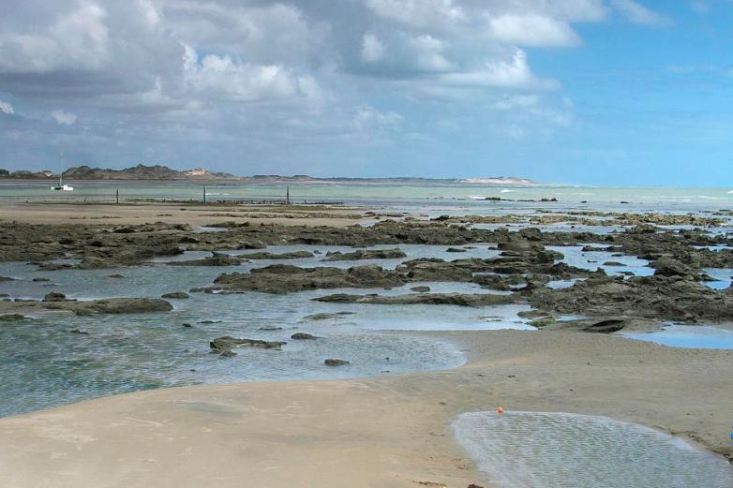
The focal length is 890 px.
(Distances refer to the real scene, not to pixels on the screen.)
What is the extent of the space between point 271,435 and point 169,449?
4.57 feet

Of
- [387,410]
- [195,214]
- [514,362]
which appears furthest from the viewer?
[195,214]

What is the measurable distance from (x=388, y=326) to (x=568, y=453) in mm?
9490

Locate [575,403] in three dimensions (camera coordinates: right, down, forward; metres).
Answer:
(2.83, 2.20, 12.28)

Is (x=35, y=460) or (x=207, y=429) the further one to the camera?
(x=207, y=429)

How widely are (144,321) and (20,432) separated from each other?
1024 centimetres

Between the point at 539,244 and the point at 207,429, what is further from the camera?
the point at 539,244

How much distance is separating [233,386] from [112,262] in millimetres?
20309

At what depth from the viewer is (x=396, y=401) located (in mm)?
11835

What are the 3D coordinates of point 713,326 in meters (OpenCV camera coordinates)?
(7.49, 1.85, 19.98)

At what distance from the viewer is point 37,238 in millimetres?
38696

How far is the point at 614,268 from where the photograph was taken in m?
32.0

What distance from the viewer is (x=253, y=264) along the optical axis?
103 ft

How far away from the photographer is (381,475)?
26.8 ft

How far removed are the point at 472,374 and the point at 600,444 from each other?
3840 mm

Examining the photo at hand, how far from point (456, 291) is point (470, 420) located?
563 inches

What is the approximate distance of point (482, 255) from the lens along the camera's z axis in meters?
36.0

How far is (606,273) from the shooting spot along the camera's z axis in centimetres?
2918

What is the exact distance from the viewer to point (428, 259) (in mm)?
31884

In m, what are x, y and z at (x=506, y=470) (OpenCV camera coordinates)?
(1.42, 2.31, 8.99)

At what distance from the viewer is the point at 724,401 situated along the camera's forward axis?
12.5m

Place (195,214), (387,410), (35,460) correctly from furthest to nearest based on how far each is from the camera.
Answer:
(195,214) → (387,410) → (35,460)

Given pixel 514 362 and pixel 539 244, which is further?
pixel 539 244
